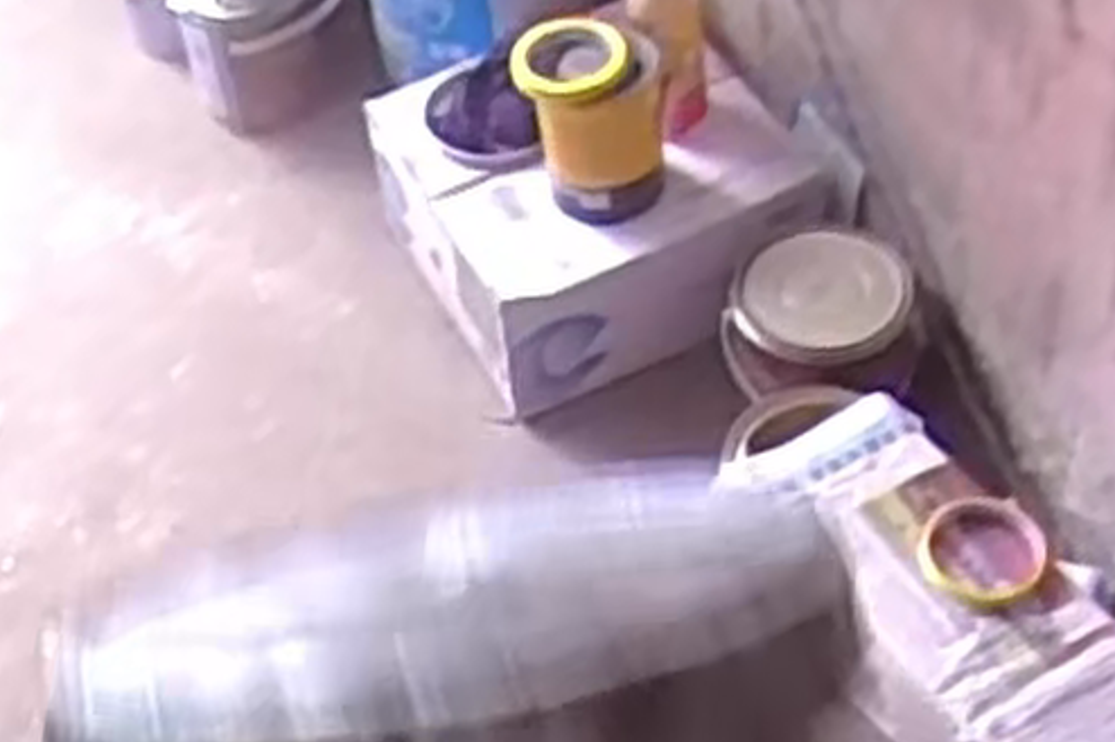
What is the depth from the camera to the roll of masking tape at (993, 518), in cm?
128.0
